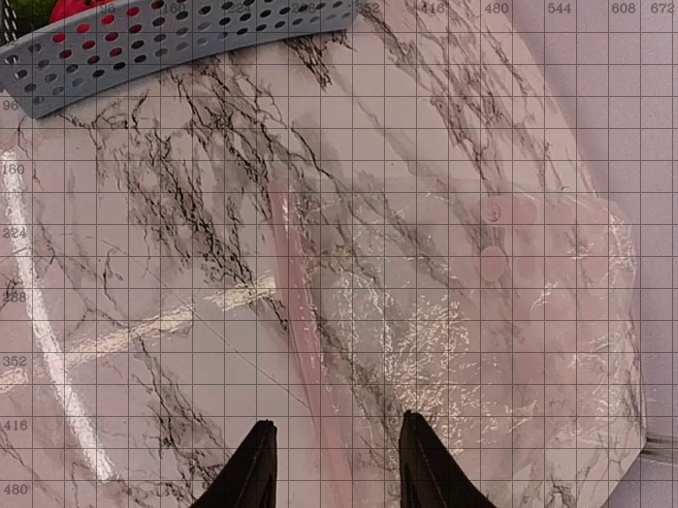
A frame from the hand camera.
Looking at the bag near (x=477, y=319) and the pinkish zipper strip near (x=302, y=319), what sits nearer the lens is the pinkish zipper strip.
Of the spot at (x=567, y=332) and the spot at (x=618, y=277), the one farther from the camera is the spot at (x=618, y=277).
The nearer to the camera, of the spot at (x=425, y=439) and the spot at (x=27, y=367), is the spot at (x=425, y=439).
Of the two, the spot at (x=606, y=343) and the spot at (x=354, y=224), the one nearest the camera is the spot at (x=354, y=224).
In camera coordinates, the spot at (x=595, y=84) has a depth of 34 cm.
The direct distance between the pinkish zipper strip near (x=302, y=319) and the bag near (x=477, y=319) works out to 14 cm.
